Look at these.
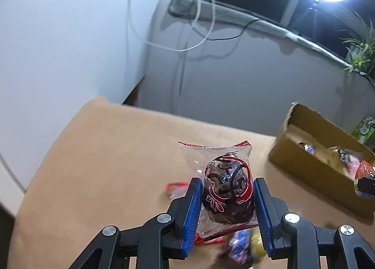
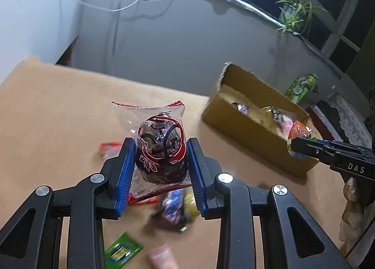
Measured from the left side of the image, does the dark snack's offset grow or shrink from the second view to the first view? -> grow
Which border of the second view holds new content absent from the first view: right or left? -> right
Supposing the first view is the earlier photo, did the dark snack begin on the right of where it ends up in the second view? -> yes
